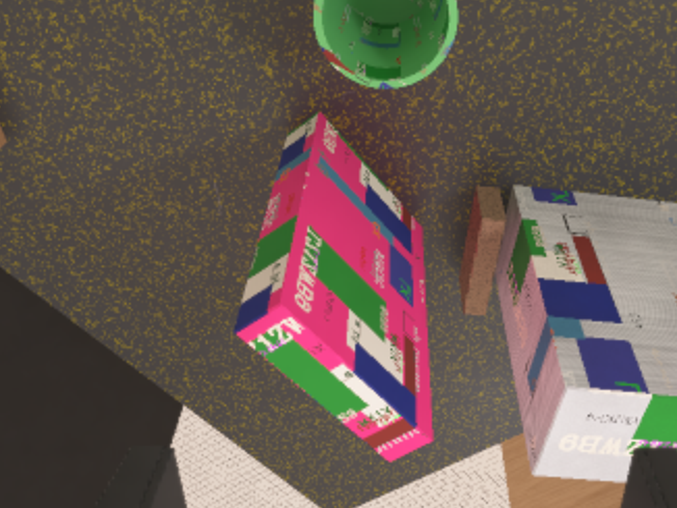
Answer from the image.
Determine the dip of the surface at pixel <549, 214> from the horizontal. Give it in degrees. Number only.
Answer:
90
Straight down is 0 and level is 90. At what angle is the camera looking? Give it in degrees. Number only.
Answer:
36
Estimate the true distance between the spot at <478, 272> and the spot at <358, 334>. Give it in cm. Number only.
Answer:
12
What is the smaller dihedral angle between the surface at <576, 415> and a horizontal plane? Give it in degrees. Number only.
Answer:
0
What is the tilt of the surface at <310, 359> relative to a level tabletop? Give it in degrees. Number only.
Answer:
0
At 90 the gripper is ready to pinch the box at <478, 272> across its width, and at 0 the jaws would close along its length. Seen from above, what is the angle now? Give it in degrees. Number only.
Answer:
84
